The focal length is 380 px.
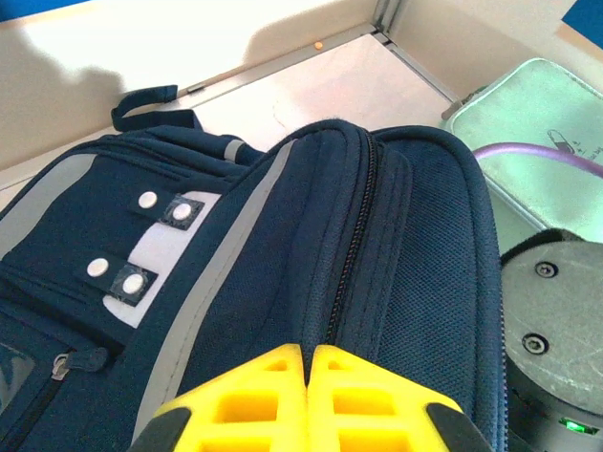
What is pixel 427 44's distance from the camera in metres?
0.62

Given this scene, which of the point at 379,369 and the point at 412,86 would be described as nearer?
the point at 379,369

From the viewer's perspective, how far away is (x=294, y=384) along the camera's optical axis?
71mm

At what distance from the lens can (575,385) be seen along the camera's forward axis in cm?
10.3

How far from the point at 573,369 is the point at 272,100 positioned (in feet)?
1.49

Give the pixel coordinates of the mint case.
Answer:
(531, 102)

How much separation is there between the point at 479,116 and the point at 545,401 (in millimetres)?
373

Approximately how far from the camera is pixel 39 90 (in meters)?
0.37

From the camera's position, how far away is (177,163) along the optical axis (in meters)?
0.35

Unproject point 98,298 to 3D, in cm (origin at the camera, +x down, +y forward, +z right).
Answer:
(5.4, 27.9, -15.1)

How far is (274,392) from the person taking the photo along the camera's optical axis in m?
0.07

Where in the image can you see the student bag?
(273, 274)

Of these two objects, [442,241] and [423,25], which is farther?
[423,25]

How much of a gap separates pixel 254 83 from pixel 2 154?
29.8 cm

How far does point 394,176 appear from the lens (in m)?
0.13

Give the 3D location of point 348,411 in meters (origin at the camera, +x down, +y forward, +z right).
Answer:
(0.036, 0.073, 0.009)

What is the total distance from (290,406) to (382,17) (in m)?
0.69

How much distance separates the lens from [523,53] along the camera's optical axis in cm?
52.2

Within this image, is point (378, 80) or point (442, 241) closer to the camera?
point (442, 241)
